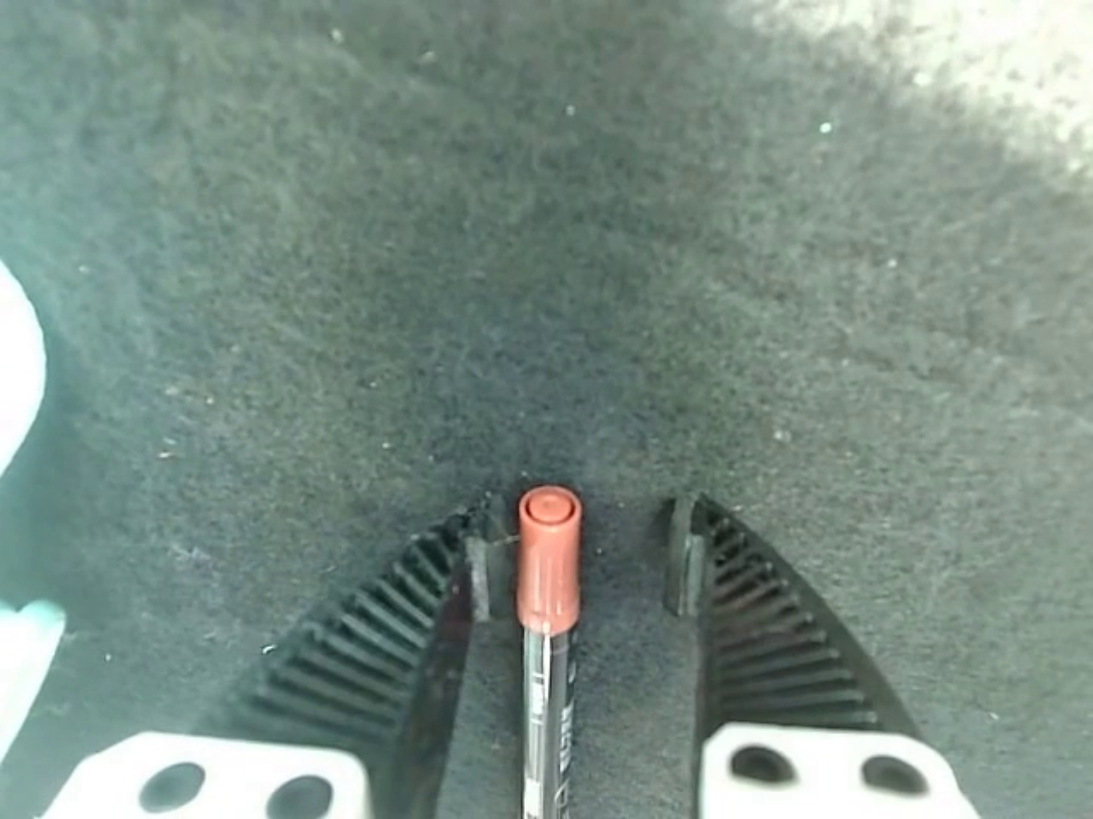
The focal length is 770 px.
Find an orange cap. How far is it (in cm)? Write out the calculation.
Position in the image: (549, 587)
Edge pixels: (548, 633), (551, 487)
Span in the image = √((551 - 548)² + (633 - 487)²) = 146 px
Physical span ≈ 2.4 cm
Distance = focal length · physical span / span in the image = 770 · 2.4 / 146 = 12.7 cm
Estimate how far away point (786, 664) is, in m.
0.09
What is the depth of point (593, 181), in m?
0.11
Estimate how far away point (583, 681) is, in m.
0.16
